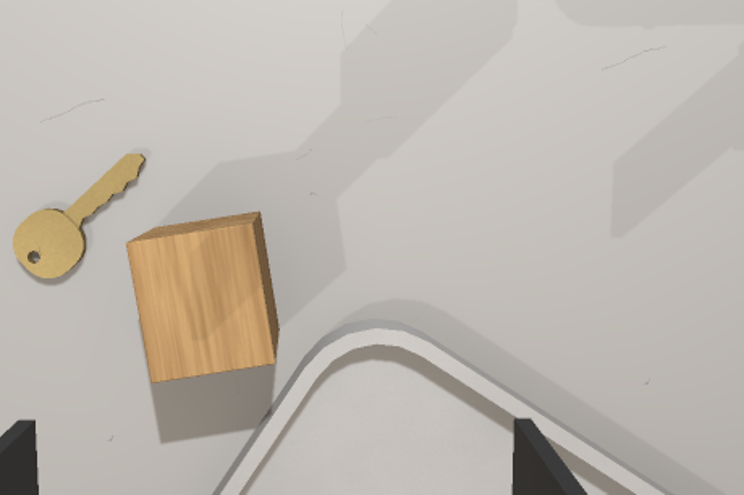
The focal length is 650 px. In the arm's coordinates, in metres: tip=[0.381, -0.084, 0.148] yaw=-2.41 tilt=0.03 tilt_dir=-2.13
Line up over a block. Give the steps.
Block: pixel (204, 296)
Going straight down, the gripper lands at: (285, 350)
Error right in the picture ≈ -0.021 m
Error up in the picture ≈ 0.027 m
Picture right, in the arm's axes = (cos(yaw), sin(yaw)) = (cos(-2.41), sin(-2.41)) = (-0.744, -0.668)
Picture up, in the arm's axes = (-sin(yaw), cos(yaw)) = (0.668, -0.744)
Move = error right × picture right + error up × picture up = -0.021 × (-0.744, -0.668) + 0.027 × (0.668, -0.744) = (0.034, -0.006) m
Target = tip + move = (0.381, -0.084) + (0.034, -0.006) = (0.415, -0.090) m
Distance to move = √(0.034² + (-0.006)²) = 0.035 m
Lined up already (within 0.02 m)? 0.035 ≥ 0.02, so no
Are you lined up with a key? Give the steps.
Key: pixel (65, 228)
Going straight down, the gripper lands at: (285, 350)
Error right in the picture ≈ -0.069 m
Error up in the picture ≈ 0.042 m
Picture right, in the arm's axes = (cos(yaw), sin(yaw)) = (cos(-2.41), sin(-2.41)) = (-0.744, -0.668)
Picture up, in the arm's axes = (-sin(yaw), cos(yaw)) = (0.668, -0.744)
Move = error right × picture right + error up × picture up = -0.069 × (-0.744, -0.668) + 0.042 × (0.668, -0.744) = (0.079, 0.015) m
Target = tip + move = (0.381, -0.084) + (0.079, 0.015) = (0.460, -0.069) m
Distance to move = √(0.079² + 0.015²) = 0.080 m
Lined up (within 0.02 m)? 0.080 ≥ 0.02, so no
